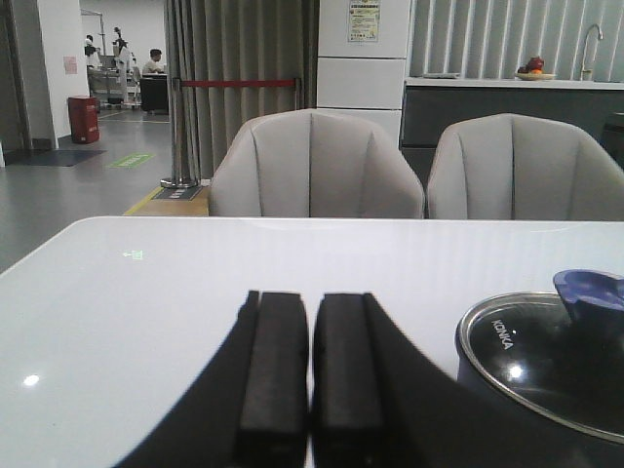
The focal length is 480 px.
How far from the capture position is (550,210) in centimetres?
116.1

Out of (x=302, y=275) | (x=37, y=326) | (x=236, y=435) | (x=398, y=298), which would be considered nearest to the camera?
(x=236, y=435)

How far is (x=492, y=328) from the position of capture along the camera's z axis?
0.350m

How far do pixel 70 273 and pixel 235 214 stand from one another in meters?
0.458

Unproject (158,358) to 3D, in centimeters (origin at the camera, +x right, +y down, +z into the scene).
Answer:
(-14.8, 14.0, 46.1)

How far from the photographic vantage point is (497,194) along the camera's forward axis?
118.1 centimetres

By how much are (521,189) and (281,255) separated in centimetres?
74.2

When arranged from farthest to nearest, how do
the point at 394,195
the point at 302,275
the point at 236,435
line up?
1. the point at 394,195
2. the point at 302,275
3. the point at 236,435

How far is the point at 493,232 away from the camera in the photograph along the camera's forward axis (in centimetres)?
83.4

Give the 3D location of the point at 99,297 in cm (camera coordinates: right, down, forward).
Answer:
(-25.5, 10.2, 57.6)

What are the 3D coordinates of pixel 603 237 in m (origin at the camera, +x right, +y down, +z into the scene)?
(0.495, 0.043, 0.822)

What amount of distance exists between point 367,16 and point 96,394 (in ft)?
9.956

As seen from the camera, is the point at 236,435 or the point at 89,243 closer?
the point at 236,435

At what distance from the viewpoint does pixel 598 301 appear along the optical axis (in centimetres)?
29.7

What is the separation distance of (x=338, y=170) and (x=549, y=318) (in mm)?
833

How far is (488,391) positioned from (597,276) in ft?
0.377

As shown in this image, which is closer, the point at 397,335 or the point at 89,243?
the point at 397,335

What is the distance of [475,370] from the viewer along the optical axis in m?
0.314

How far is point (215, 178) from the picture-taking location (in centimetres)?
104.9

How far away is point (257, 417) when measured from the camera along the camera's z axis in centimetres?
7.4

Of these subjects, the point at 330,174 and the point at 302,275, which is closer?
the point at 302,275

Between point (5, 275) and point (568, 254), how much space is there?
2.631 ft

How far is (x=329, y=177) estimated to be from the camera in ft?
3.820
